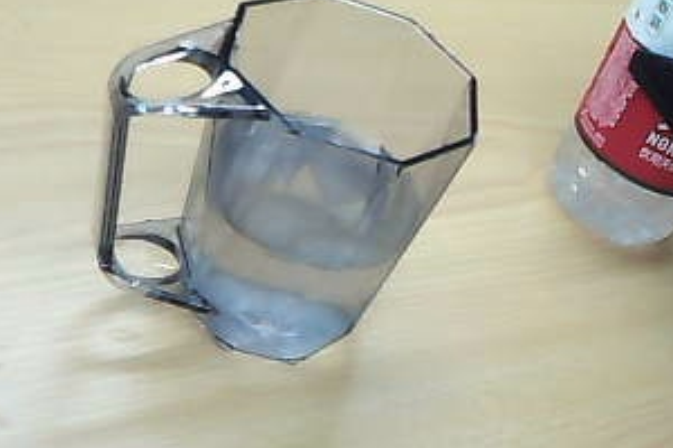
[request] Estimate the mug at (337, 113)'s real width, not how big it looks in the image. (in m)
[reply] 0.098
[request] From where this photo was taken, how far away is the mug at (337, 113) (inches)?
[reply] 13.5
